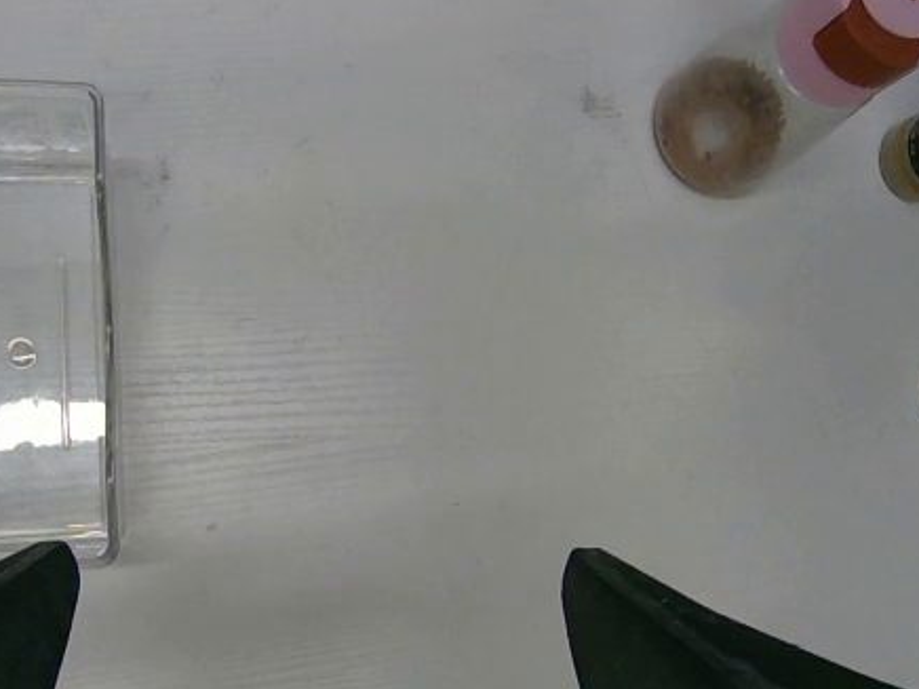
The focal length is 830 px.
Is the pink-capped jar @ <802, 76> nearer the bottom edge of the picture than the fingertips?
no
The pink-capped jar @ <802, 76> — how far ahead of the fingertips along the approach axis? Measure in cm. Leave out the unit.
21
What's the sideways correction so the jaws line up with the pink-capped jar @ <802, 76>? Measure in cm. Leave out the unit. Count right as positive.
+17
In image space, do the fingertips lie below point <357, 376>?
yes
